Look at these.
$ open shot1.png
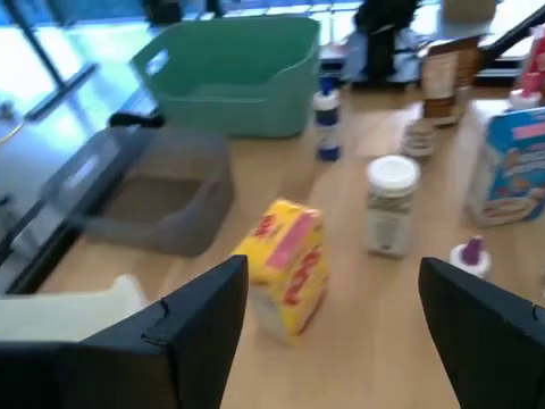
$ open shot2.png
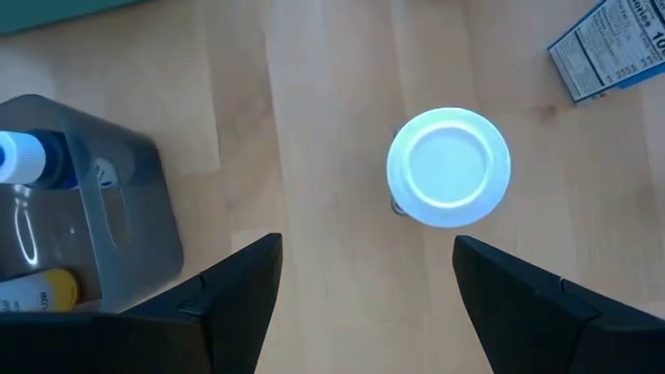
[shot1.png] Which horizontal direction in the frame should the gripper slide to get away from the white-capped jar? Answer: left
